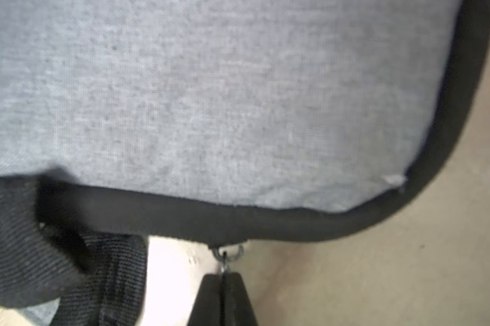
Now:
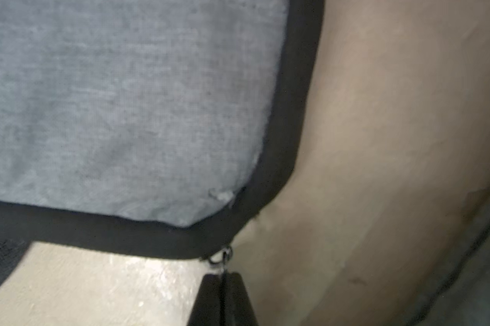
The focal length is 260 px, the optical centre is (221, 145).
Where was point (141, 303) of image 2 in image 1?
out of view
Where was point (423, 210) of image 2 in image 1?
out of view
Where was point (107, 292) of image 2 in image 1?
out of view
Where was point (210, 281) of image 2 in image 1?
on the gripper
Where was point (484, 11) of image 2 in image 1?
out of view
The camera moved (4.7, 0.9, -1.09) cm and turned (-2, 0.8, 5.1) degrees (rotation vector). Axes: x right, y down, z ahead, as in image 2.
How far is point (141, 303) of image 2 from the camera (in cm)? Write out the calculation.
Same point in image 1: out of view, so can't triangulate
Estimated depth ≈ 10.9 cm
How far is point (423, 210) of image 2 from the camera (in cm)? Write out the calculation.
Same point in image 1: out of view, so can't triangulate
Estimated depth ≈ 9.1 cm
